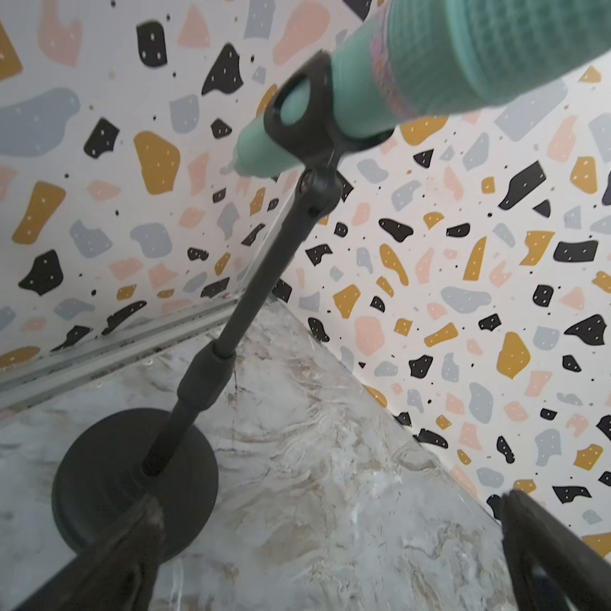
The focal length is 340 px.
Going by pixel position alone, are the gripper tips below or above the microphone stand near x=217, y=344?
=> In the photo, the gripper tips are below the microphone stand near x=217, y=344.
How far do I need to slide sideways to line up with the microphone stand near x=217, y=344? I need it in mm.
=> Roughly 64 mm left.
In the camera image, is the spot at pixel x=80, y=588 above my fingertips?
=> No.
